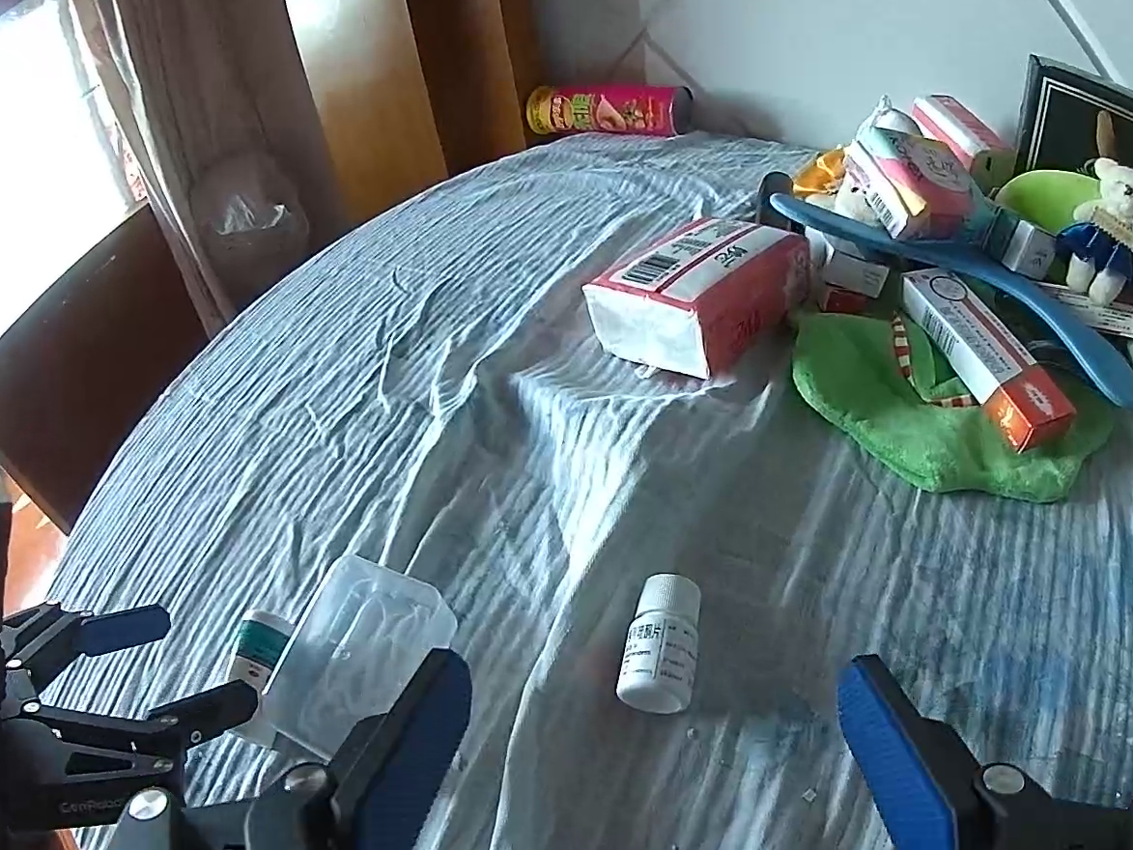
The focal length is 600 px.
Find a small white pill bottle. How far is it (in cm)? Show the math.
Pixel: (661, 647)
Endpoints: (649, 713), (676, 575)
Apparent size = √((676 − 649)² + (713 − 575)²) = 141 px
Real size ≈ 5.6 cm
Depth = focal length × real size / apparent size = 600 × 5.6 / 141 = 23.8 cm
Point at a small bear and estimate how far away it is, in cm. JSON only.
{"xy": [1115, 227], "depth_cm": 27.5}
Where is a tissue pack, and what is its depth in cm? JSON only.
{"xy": [699, 295], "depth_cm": 29.5}
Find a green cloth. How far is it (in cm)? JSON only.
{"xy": [931, 420], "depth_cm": 29.5}
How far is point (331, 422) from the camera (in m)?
0.35
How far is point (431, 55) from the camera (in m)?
0.58
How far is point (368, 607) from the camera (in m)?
0.25
